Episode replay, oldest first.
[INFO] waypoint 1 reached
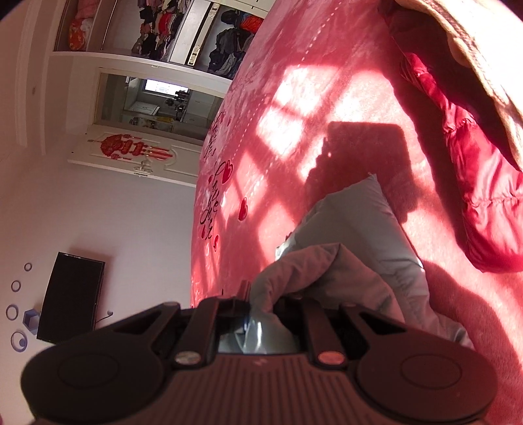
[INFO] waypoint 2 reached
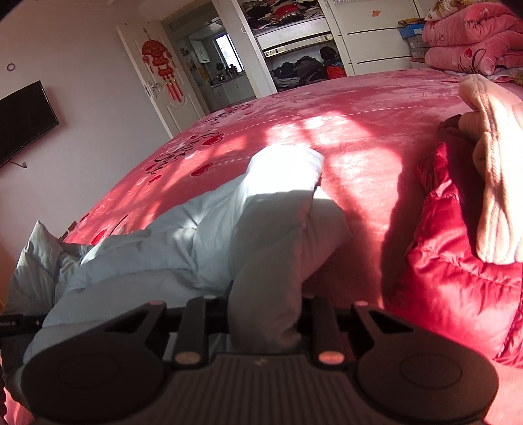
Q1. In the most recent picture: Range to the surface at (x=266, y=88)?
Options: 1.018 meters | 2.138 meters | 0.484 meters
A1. 2.138 meters

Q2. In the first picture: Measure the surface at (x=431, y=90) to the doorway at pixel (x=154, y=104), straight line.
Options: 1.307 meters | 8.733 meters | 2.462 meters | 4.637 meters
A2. 4.637 meters

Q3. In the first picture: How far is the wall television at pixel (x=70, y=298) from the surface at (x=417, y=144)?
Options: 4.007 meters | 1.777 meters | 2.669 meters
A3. 1.777 meters

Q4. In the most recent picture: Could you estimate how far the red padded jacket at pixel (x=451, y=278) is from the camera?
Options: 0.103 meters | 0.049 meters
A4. 0.103 meters

